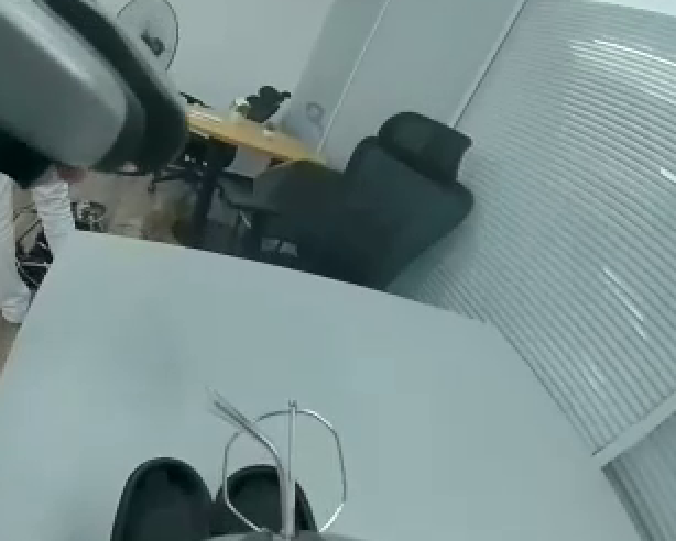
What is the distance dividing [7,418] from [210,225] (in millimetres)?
2117

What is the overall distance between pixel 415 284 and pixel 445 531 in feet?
3.28

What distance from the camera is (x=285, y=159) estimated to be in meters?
1.60

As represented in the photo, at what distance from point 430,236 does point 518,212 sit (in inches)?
10.53

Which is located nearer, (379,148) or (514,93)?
(514,93)

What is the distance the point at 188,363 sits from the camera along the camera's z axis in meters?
0.30

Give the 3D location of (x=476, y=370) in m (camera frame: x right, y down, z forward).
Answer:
(0.270, 0.180, 0.602)

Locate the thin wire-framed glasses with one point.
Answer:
[287,465]

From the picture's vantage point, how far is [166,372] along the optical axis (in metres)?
0.28

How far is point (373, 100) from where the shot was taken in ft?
5.67

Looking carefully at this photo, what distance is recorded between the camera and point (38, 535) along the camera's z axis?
11.4 cm

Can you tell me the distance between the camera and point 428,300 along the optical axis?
115.4 cm

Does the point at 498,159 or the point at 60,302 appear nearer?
the point at 60,302

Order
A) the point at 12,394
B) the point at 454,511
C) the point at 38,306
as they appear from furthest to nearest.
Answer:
the point at 454,511 > the point at 38,306 > the point at 12,394

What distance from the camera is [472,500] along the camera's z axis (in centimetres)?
32.1

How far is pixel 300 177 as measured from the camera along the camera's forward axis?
4.384ft

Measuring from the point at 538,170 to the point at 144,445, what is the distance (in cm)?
109.6

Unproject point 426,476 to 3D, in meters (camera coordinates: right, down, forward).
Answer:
(0.106, 0.224, 0.322)
